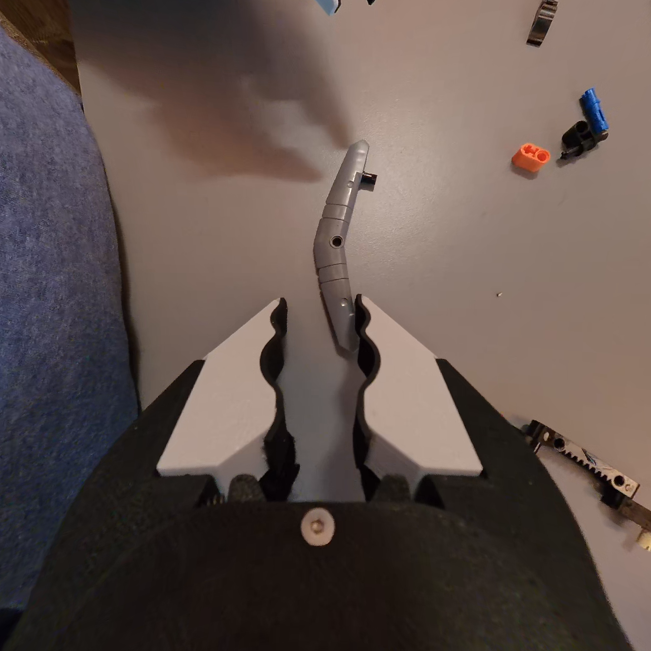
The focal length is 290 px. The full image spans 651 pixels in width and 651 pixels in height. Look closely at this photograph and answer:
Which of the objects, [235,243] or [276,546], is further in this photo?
[235,243]

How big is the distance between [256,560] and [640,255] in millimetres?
218

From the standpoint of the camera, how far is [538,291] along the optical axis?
0.153 meters

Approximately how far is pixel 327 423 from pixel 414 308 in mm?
77

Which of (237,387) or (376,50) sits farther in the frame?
(376,50)

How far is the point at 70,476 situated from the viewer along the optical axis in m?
0.108

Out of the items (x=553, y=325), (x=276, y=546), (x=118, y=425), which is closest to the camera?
(x=276, y=546)

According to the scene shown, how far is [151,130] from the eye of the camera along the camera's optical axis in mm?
169

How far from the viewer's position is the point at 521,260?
155 mm

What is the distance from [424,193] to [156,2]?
20.2 centimetres

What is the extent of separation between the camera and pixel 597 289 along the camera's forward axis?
0.500 feet

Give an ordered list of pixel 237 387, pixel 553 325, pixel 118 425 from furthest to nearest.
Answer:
pixel 553 325, pixel 118 425, pixel 237 387

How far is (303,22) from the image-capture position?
0.172 metres

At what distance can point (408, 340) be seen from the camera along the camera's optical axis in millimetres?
102

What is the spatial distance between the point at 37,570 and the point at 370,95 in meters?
0.258

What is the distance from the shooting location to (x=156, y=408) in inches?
2.93

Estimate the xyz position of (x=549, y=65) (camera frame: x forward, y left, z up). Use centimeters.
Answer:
(16.5, -12.5, 14.5)

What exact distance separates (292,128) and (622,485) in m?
0.245

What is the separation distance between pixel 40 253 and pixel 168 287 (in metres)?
0.053

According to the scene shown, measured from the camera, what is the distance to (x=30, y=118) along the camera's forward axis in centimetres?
12.7

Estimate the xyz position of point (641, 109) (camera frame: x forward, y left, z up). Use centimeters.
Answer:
(16.0, -17.1, 11.7)

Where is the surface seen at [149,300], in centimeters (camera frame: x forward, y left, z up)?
(16.0, 9.9, 1.4)

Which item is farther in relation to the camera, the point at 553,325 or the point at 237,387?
the point at 553,325
